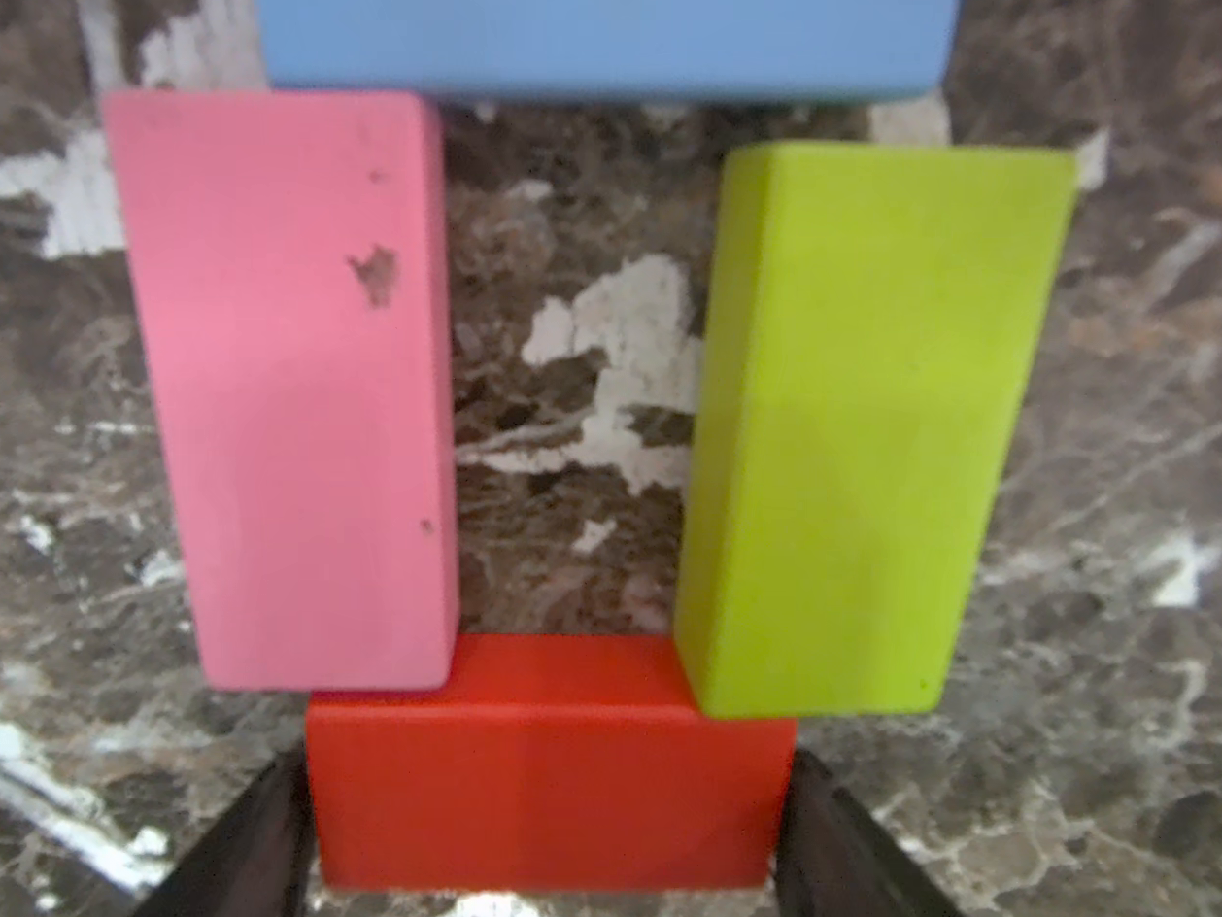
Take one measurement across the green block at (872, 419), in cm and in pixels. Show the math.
True span ≈ 5.9 cm
Edge pixels: (838, 715), (904, 146)
Apparent span = √((904 - 838)² + (715 - 146)²) = 573 px
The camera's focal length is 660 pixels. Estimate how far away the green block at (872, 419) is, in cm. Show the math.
Distance from the camera = focal length × true span / apparent span = 660 × 5.9 / 573 = 6.8 cm
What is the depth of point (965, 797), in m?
0.104
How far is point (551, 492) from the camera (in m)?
0.086
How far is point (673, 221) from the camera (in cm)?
7.6
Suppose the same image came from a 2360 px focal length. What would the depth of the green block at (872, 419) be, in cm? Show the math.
Distance from the camera = focal length × true span / apparent span = 2360 × 5.9 / 573 = 24.3 cm
